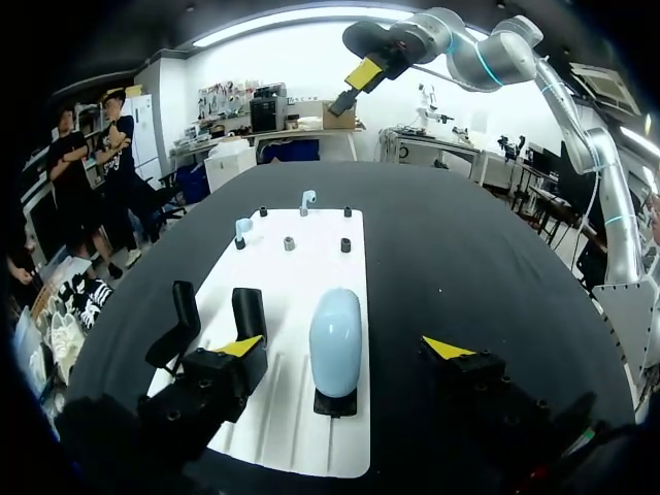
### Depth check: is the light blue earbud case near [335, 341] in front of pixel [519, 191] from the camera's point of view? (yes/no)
yes

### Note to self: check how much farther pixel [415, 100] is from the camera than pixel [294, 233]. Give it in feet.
6.4 ft

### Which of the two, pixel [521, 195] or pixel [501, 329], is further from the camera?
pixel [521, 195]

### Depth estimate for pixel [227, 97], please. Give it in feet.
7.3 ft

